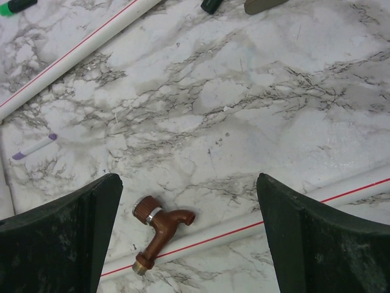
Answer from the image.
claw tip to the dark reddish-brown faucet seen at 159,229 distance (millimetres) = 210
